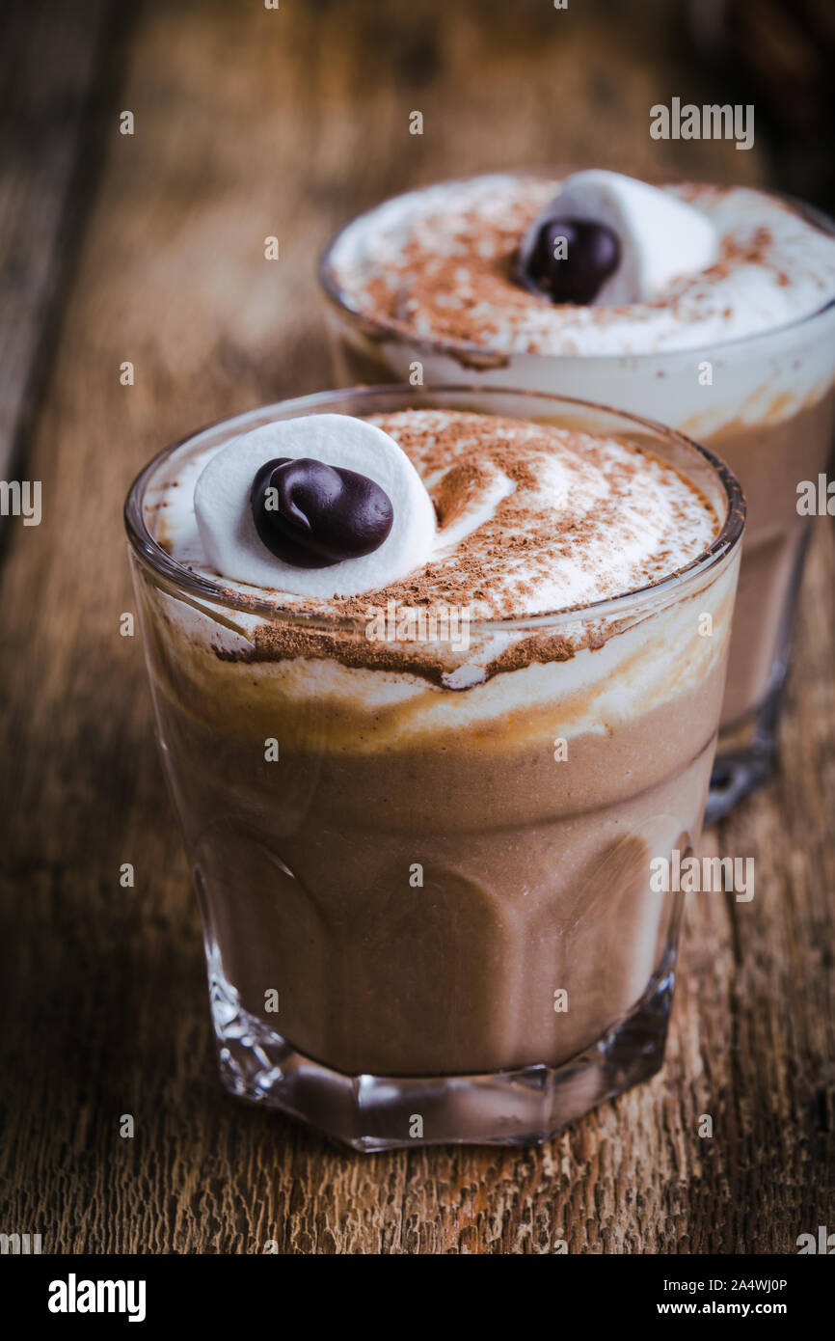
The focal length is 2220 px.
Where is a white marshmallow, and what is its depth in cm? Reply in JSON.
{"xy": [332, 450], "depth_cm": 28.7}
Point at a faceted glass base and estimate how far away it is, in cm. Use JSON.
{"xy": [439, 1097], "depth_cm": 30.9}
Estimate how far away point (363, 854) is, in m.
0.285
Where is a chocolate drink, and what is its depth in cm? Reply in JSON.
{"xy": [442, 762], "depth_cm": 27.5}
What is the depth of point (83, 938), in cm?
35.0
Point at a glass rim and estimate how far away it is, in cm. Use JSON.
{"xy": [494, 624], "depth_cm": 26.3}
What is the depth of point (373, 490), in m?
0.279
